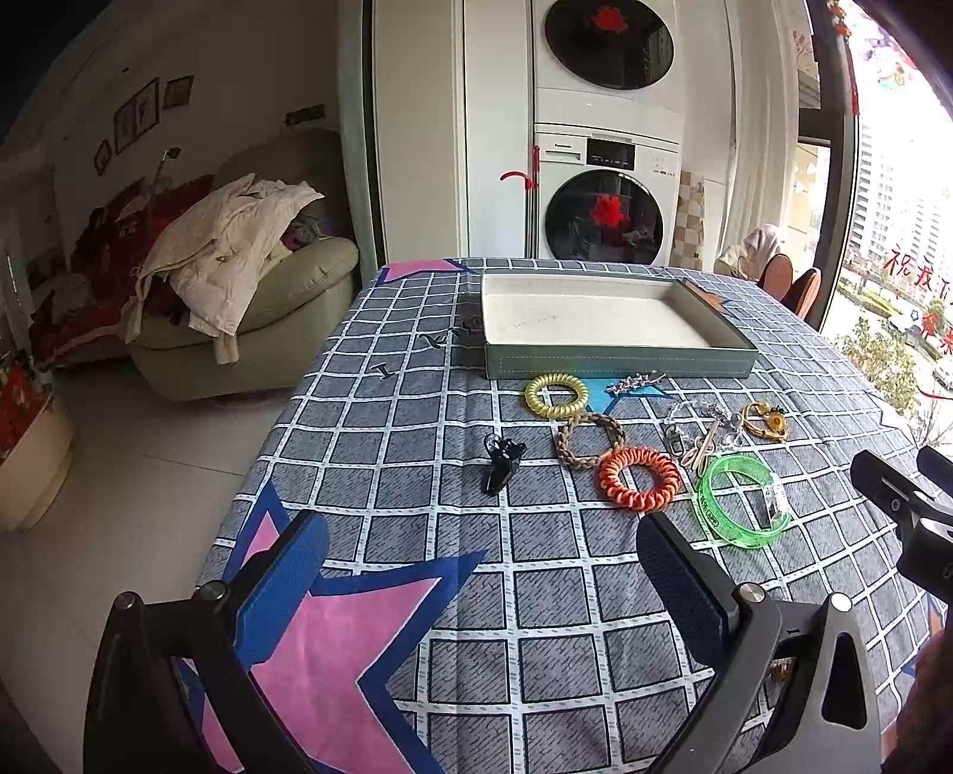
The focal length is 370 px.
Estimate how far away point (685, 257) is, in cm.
134.9
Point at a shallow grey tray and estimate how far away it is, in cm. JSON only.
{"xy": [581, 323], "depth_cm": 40.5}
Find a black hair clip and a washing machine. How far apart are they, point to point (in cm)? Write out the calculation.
Black hair clip: pixel (504, 452), depth ≈ 22.6 cm
Washing machine: pixel (607, 192), depth ≈ 118.6 cm
Offset across the image ≈ 98.3 cm
Depth offset = 118.6 - 22.6 = 96.0 cm
Distance = sqrt(offset across the image^2 + depth offset^2) = sqrt(98.3^2 + 96.0^2) = 137.4 cm
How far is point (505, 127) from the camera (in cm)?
109.6
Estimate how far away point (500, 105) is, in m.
1.037
